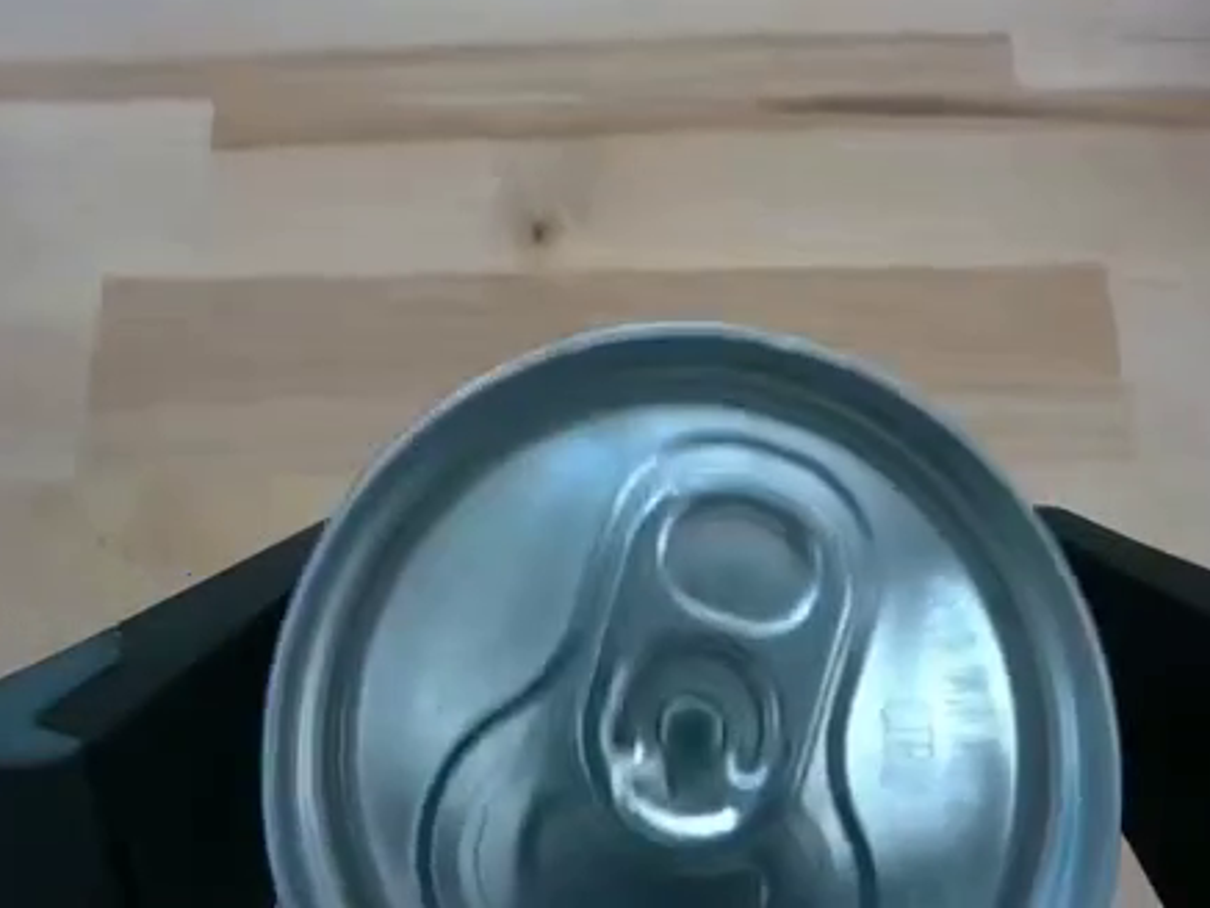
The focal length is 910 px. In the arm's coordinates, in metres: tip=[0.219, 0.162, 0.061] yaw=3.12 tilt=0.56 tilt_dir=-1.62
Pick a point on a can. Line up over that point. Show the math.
Can: pixel (685, 668)
Where the gripper would land: (717, 561)
Gap right in the picture: about -0.007 m
Gap up in the picture: about -0.009 m
Picture right, in the arm's axes = (cos(yaw), sin(yaw)) = (cos(3.12), sin(3.12)) = (-1.000, 0.022)
Picture up, in the arm's axes = (-sin(yaw), cos(yaw)) = (-0.022, -1.000)
Move = gap right * picture right + gap up * picture up = -0.007 * (-1.000, 0.022) + (-0.009) * (-0.022, -1.000) = (0.007, 0.009) m
Goal = tip + move = (0.219, 0.162) + (0.007, 0.009) = (0.226, 0.171) m
Length of the move = sqrt(0.007^2 + 0.009^2) = 0.011 m
Lined up before moving (within 0.02 m)? 0.011 < 0.02, so yes
